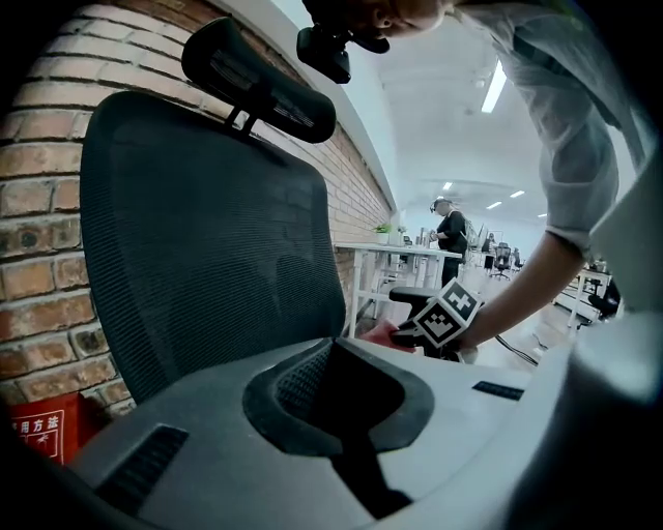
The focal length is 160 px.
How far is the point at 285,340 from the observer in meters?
0.27

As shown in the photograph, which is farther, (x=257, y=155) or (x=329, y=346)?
(x=257, y=155)

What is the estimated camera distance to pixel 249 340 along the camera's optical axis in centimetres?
21.6

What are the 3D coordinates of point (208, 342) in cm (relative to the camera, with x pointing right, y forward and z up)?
(-17.0, 16.6, -10.7)

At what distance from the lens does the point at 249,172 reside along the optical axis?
25.0 cm

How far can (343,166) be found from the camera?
86.1 cm

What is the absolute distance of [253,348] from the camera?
218 millimetres

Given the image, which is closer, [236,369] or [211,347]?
[236,369]

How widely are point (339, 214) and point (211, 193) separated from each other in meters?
0.71

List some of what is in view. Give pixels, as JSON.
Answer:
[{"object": "cloth", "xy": [380, 333]}]

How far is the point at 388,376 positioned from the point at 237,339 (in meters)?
0.23

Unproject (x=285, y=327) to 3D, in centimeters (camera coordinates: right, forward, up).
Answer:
(-9.1, 27.6, -12.1)

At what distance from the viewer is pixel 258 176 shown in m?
0.27

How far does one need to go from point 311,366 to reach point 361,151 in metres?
1.41

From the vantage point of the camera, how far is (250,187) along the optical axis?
25.9cm

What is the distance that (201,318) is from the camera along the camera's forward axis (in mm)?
165

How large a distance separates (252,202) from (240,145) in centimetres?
11.3

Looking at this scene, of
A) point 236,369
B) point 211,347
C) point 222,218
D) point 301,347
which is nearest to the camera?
point 236,369
